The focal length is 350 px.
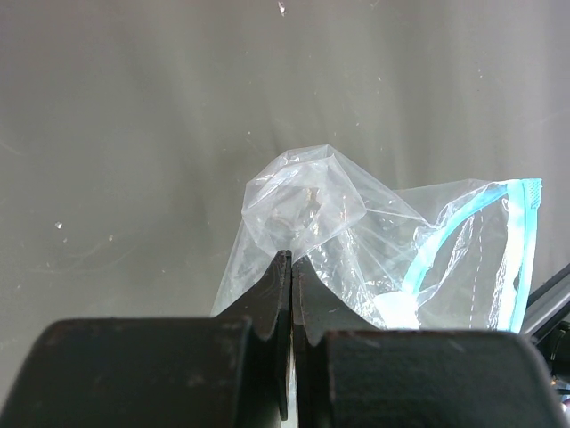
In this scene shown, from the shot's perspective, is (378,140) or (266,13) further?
(378,140)

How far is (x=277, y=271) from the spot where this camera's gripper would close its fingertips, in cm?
3.1

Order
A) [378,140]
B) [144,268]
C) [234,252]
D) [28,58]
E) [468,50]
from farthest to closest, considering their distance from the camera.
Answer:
[468,50]
[378,140]
[234,252]
[144,268]
[28,58]

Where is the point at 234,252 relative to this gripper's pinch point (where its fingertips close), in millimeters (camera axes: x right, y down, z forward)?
(-32, 2, 46)

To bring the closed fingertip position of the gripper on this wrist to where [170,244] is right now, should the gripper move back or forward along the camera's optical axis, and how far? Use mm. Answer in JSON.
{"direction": "forward", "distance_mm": 28}

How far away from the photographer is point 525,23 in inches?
11.80

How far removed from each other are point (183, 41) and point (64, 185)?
87 mm

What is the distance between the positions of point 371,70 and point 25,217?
0.675 feet

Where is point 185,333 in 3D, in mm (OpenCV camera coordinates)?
(-10, 12, 34)

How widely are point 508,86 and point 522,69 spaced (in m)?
0.03

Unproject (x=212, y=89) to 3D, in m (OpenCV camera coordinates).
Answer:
(-0.039, -0.063, 0.176)

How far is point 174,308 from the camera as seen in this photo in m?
0.18

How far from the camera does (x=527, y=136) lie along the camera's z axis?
1.071 feet

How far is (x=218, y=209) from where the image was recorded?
18.7 centimetres

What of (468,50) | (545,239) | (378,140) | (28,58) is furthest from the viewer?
(545,239)

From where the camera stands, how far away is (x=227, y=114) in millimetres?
182

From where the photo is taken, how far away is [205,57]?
172mm

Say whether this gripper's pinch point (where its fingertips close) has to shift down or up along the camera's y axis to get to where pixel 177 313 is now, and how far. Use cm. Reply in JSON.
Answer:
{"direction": "down", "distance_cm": 3.3}

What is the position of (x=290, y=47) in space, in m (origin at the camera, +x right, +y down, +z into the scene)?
(0.001, -0.094, 0.194)

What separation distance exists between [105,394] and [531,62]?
399 millimetres

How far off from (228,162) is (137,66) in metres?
0.06

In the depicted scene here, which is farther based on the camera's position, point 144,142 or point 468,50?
point 468,50

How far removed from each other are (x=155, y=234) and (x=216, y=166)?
47 millimetres

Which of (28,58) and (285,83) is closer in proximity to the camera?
(28,58)

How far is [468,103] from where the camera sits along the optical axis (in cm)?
27.7

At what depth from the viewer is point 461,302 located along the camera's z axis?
0.880 feet

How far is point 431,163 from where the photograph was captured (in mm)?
265
